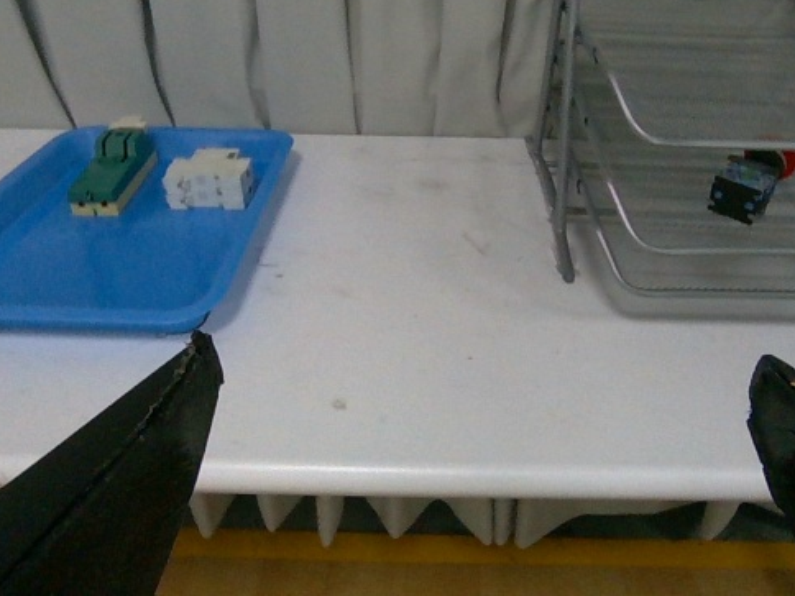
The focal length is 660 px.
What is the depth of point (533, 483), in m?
0.385
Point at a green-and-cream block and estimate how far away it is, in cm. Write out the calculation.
Pixel: (110, 168)
Opposite edges: (93, 160), (138, 189)
Size in the image = √((138 − 93)² + (189 − 160)²) = 54 px
Actual size ≈ 5.2 cm
Depth = focal length × actual size ÷ size in the image = 660 × 5.2 ÷ 54 = 63.6 cm
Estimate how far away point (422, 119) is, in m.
0.759
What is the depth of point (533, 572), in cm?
103.5
